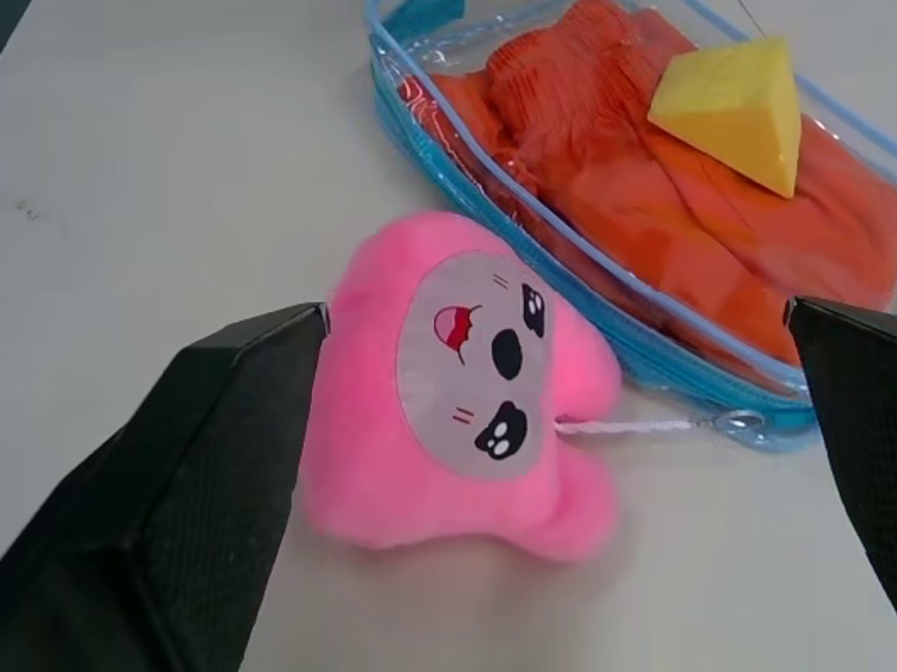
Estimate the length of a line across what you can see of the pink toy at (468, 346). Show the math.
True size ~ 8.5 cm
Edge pixels: (455, 534), (477, 225)
Size in pixels = sqrt((477 - 455)**2 + (534 - 225)**2) = 310 px
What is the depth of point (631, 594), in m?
0.189
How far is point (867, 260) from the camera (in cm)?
27.4
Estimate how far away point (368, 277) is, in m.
0.175
